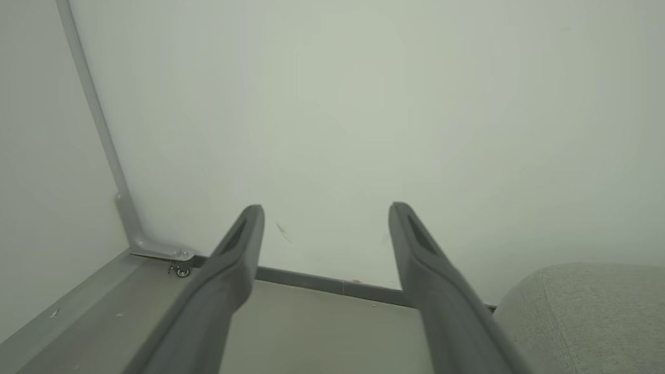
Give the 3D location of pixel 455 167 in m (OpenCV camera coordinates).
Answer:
(0.233, -0.037, 0.624)

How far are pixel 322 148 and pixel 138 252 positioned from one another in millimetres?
656

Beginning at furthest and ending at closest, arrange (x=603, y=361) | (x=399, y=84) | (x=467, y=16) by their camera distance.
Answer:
1. (x=399, y=84)
2. (x=467, y=16)
3. (x=603, y=361)

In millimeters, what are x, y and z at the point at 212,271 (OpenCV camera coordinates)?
(-31, 22, 81)

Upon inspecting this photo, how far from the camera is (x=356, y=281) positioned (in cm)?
80.6

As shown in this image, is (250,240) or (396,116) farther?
(396,116)

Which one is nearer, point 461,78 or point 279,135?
point 461,78

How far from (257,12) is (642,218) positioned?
0.787m

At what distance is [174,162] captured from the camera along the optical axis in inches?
31.49

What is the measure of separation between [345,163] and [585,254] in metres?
0.495

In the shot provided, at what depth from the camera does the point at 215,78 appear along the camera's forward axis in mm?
678

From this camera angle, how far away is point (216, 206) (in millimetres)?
824

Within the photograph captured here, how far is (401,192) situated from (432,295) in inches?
23.76

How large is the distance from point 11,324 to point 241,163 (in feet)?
2.007

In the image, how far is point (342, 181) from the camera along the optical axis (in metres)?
0.698

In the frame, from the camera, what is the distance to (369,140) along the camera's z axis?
64.5 centimetres

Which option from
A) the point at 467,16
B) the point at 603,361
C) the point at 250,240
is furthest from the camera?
the point at 467,16

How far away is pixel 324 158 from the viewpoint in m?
0.686

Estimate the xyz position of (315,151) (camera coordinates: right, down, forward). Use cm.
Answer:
(-3.5, -7.5, 68.6)

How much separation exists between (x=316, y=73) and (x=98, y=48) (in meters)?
0.549

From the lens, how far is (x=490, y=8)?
507 millimetres

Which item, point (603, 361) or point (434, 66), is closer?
point (603, 361)

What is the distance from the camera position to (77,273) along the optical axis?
0.747 m
